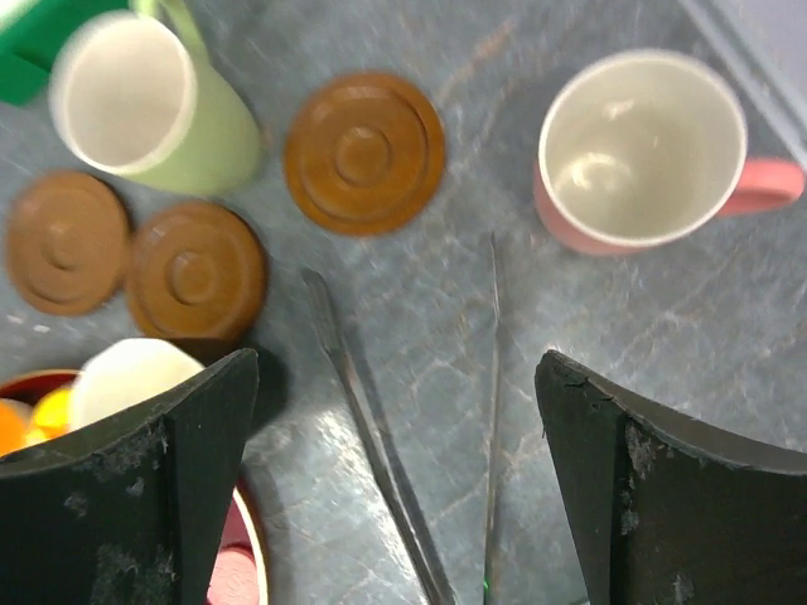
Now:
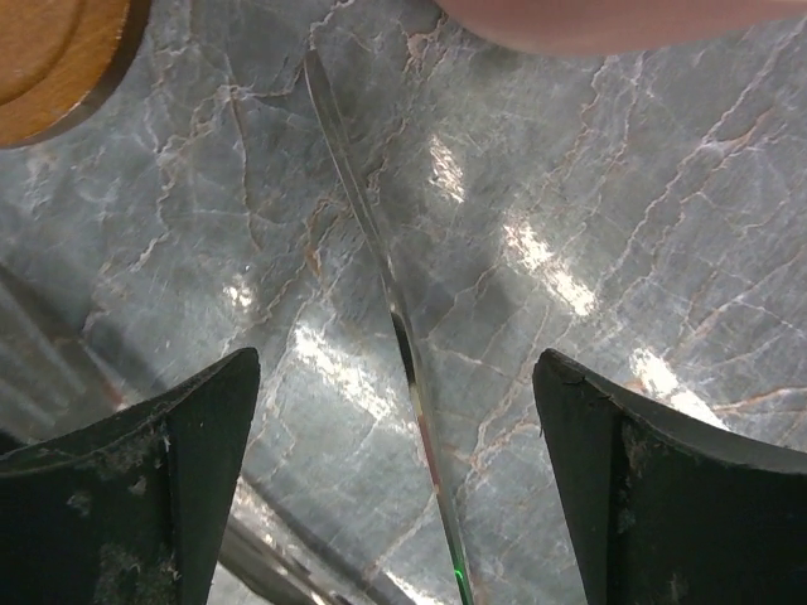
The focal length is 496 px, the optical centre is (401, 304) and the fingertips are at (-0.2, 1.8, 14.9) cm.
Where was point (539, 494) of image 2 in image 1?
[547, 498]
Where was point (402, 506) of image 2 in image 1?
[464, 478]
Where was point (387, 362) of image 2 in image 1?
[482, 383]
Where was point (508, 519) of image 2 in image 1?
[525, 511]
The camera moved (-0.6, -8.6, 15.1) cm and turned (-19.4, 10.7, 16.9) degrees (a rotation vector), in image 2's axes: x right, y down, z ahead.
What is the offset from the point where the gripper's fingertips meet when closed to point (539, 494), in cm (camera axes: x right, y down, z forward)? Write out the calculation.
In image 1: (547, 498)
Lens distortion: small
Corrected for the turn = (547, 498) rotated by (19.4, -10.7, -16.9) degrees = (467, 287)
Parallax in y = 287 - 494 = -207 px
Pixels from centre = 287 - 304 = -17 px
Depth = (focal length × move down - pixels from centre × move ahead) / parallax = (496 × (-8.6) - (-17) × 15.1) / (-207) = (-4265.6 - (-256.7)) / (-207) = -4008.9 / (-207) = 19.4 cm
Right of the camera = (x - centre x) × depth / focal length = (539 - 401) × 19.4 / 496 = 5.4 cm
Down from the camera = (y - centre y) × depth / focal length = (494 - 304) × 19.4 / 496 = 7.4 cm
From the fingertips = (right, down, depth) - fingertips = (5.4, 7.4, 19.4) - (-0.2, 1.8, 14.9) = (5.6, 5.6, 4.5) cm
Between the fingers? no
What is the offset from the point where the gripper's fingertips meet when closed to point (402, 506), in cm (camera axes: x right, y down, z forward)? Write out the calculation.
In image 1: (464, 478)
Lens distortion: small
Corrected for the turn = (464, 478) rotated by (19.4, -10.7, -16.9) degrees = (391, 294)
Parallax in y = 294 - 506 = -212 px
Pixels from centre = 294 - 304 = -10 px
Depth = (focal length × move down - pixels from centre × move ahead) / parallax = (496 × (-8.6) - (-10) × 15.1) / (-212) = (-4265.6 - (-151)) / (-212) = -4114.6 / (-212) = 19.4 cm
Right of the camera = (x - centre x) × depth / focal length = (402 - 401) × 19.4 / 496 = 0.0 cm
Down from the camera = (y - centre y) × depth / focal length = (506 - 304) × 19.4 / 496 = 7.9 cm
From the fingertips = (right, down, depth) - fingertips = (0.0, 7.9, 19.4) - (-0.2, 1.8, 14.9) = (0.2, 6.1, 4.5) cm
Between the fingers? no
